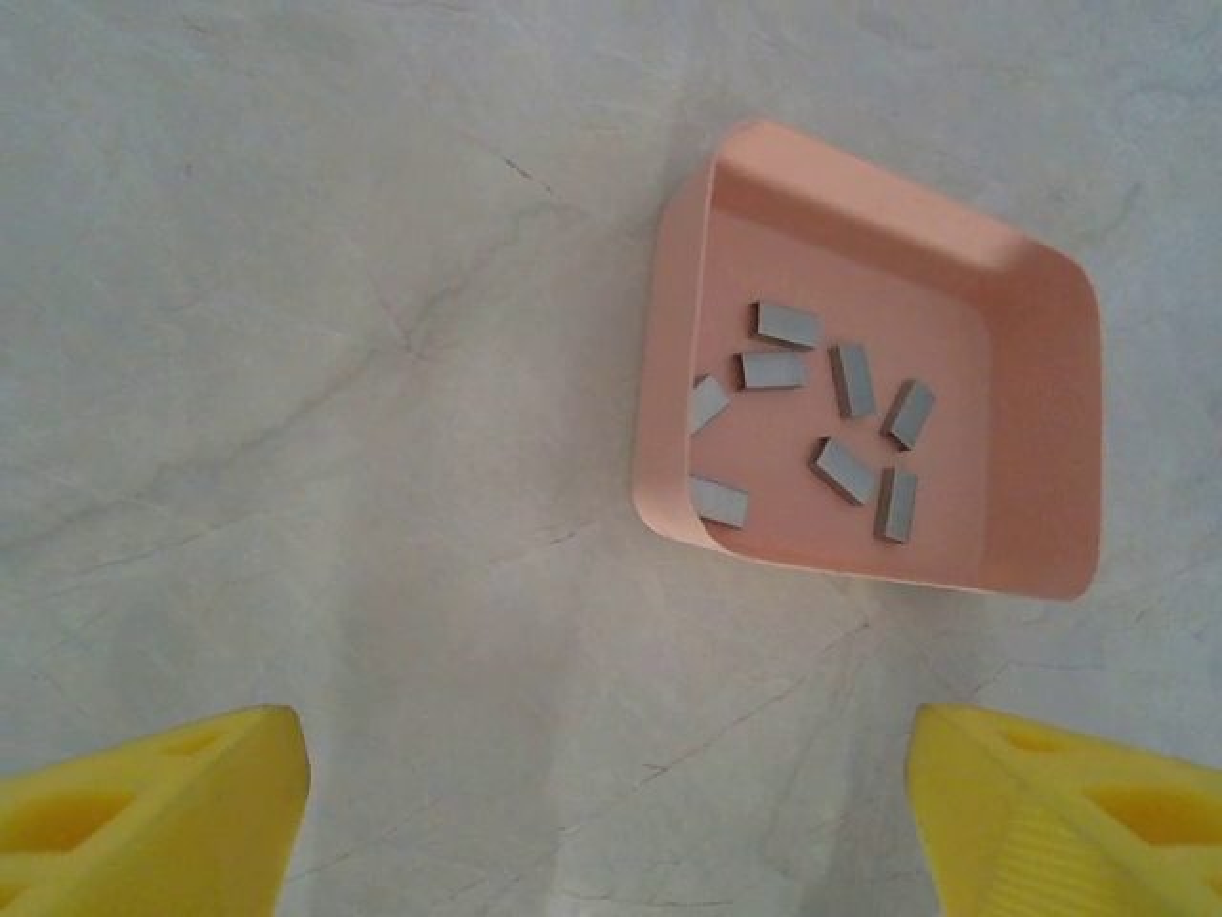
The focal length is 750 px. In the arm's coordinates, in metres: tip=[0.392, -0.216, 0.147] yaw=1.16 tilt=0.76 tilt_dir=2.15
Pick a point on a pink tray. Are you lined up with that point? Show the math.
Pink tray: at (673, 344)
Spot straight below the gripper: (391, 657)
Offset right in the image: about 0.071 m
Offset up in the image: about 0.088 m
Image right, in the arm's axes = (cos(yaw), sin(yaw)) = (cos(1.16), sin(1.16)) = (0.399, 0.917)
Image up, in the arm's axes = (-sin(yaw), cos(yaw)) = (-0.917, 0.399)
Move = offset right * image right + offset up * image up = 0.071 * (0.399, 0.917) + 0.088 * (-0.917, 0.399) = (-0.052, 0.100) m
Goal = tip + move = (0.392, -0.216) + (-0.052, 0.100) = (0.340, -0.116) m
Distance to move = sqrt((-0.052)^2 + 0.100^2) = 0.113 m
Lined up (within 0.02 m)? 0.113 >= 0.02, so no
